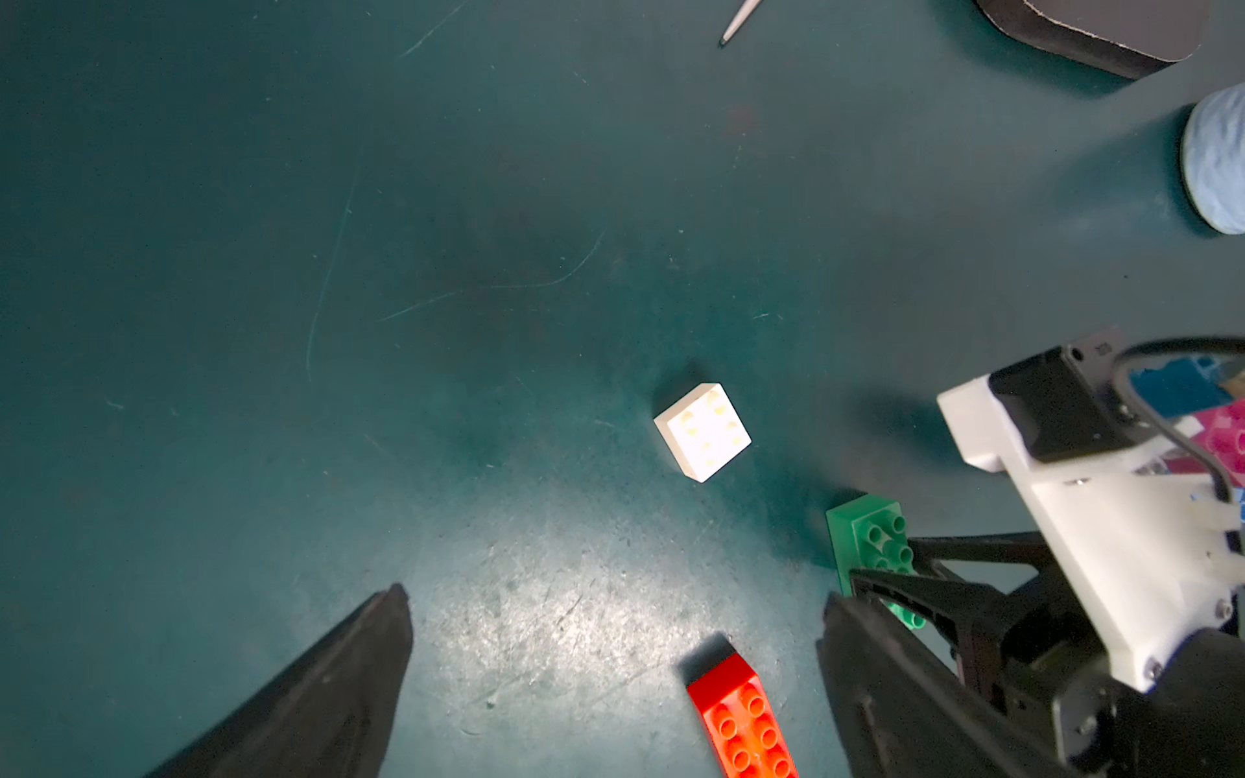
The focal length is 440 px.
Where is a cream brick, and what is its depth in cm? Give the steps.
Pixel: (702, 432)
Edge pixels: (670, 451), (736, 413)
Apparent size = sqrt((736 - 670)^2 + (451 - 413)^2) = 76 px
True size: about 3.5 cm
Distance from the camera = focal length * true size / apparent size = 440 * 3.5 / 76 = 20.3 cm
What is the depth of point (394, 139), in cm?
18.9
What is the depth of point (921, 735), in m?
0.066
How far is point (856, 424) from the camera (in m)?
0.242
